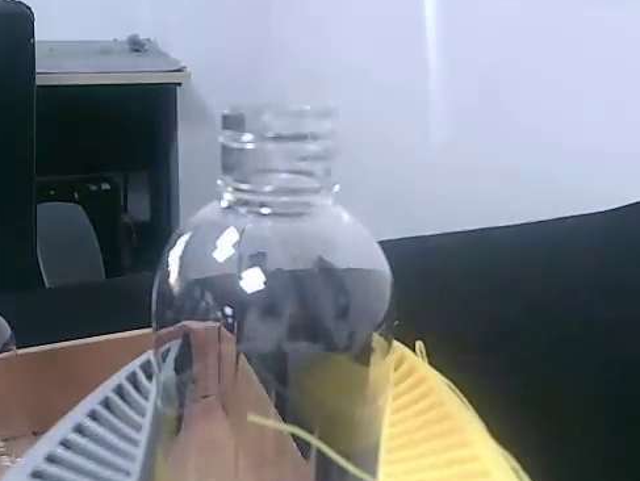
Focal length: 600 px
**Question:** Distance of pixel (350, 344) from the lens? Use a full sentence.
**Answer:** Seen from the camera, pixel (350, 344) lies at a depth of 9.7cm.

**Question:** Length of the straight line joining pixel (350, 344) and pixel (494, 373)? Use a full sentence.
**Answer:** The 3D distance between pixel (350, 344) and pixel (494, 373) comes to 35.9cm.

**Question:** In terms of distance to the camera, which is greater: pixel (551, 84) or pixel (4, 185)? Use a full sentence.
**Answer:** Of pixel (551, 84) and pixel (4, 185), the more remote from the camera is pixel (551, 84).

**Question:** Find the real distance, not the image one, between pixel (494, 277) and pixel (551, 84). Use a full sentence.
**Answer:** Going straight from pixel (494, 277) to pixel (551, 84) covers 45.1cm.

